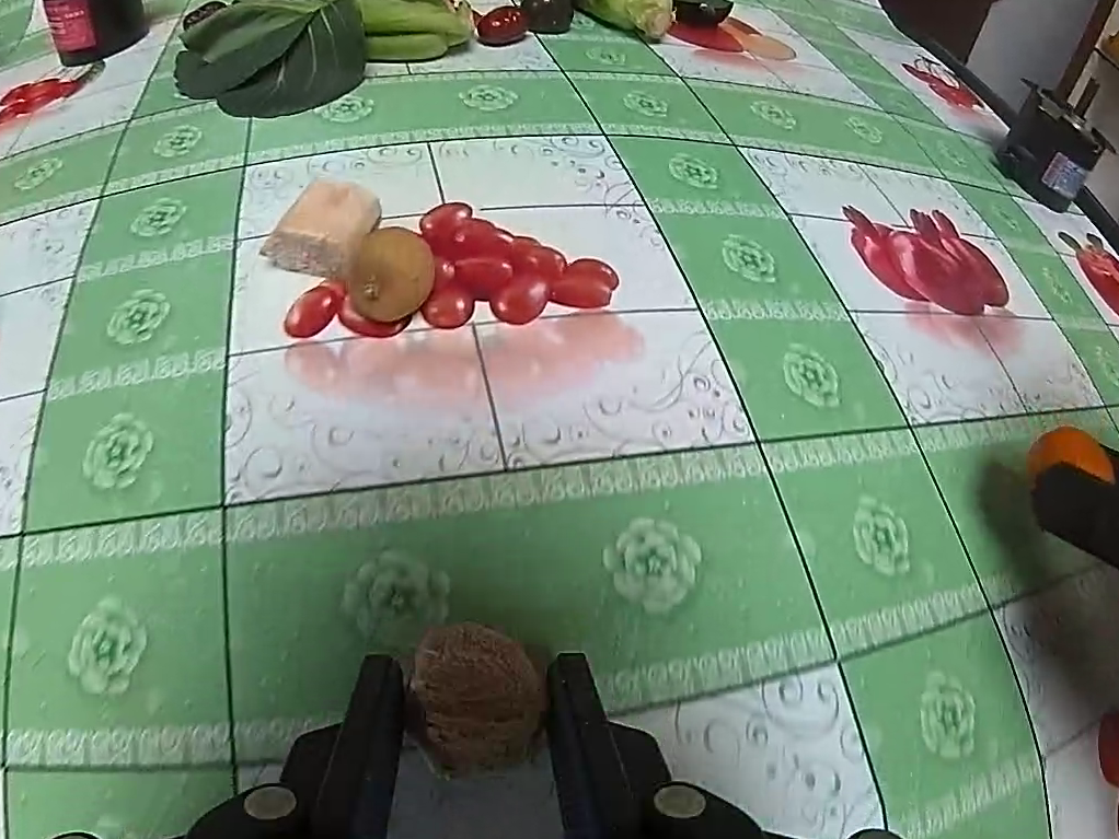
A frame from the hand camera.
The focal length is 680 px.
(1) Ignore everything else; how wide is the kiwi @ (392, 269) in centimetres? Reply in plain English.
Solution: About 2.3 cm.
